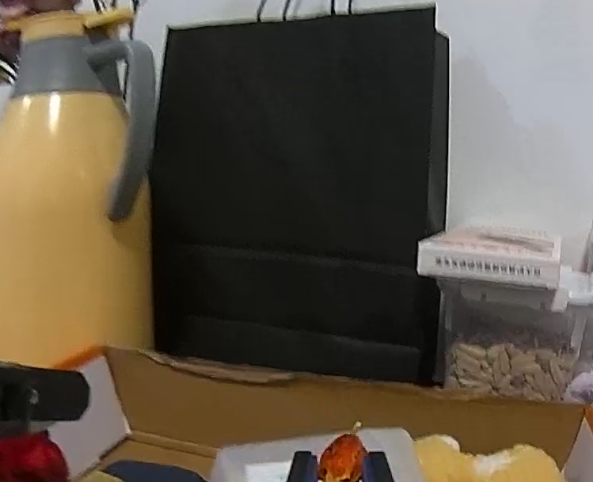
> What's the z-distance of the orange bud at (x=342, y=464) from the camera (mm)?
133 mm
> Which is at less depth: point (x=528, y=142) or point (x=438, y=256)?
point (x=438, y=256)
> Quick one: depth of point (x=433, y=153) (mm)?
433 mm
